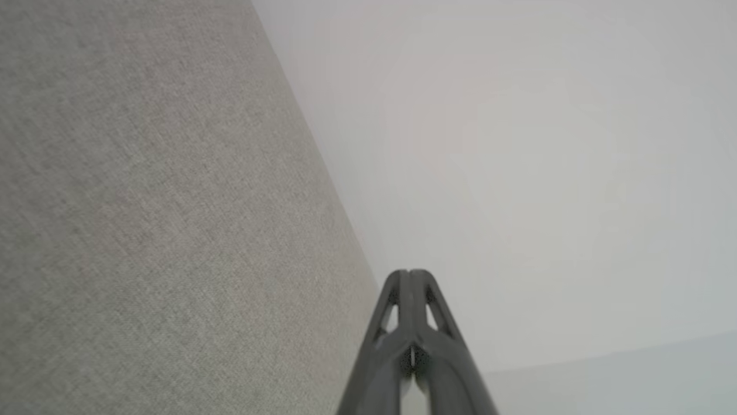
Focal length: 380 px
Point (450, 123) lies at roughly 53.5 centimetres from the camera.
Seen from the camera, point (60, 405) lies at a depth of 13.9 centimetres.
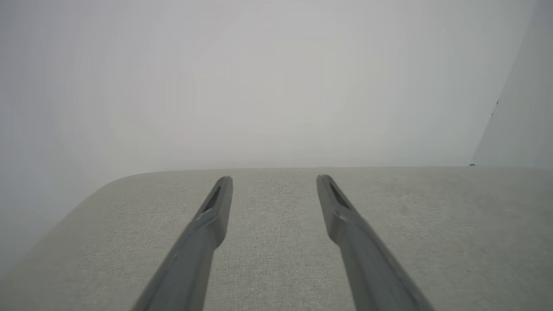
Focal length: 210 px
Point (106, 156) lies at roughly 53.5 centimetres from the camera.
Seen from the camera, point (422, 242) lies at a depth of 24.5 centimetres.
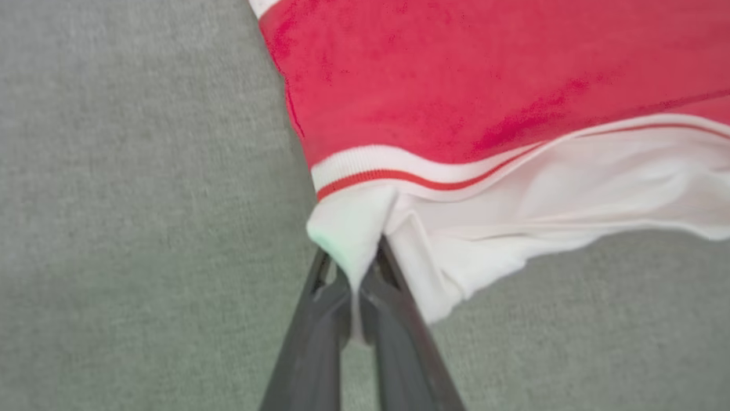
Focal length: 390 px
Point (481, 138) lies at roughly 14.2 centimetres from the camera.
Seen from the camera, point (127, 182) lies at a depth of 13.8 centimetres.
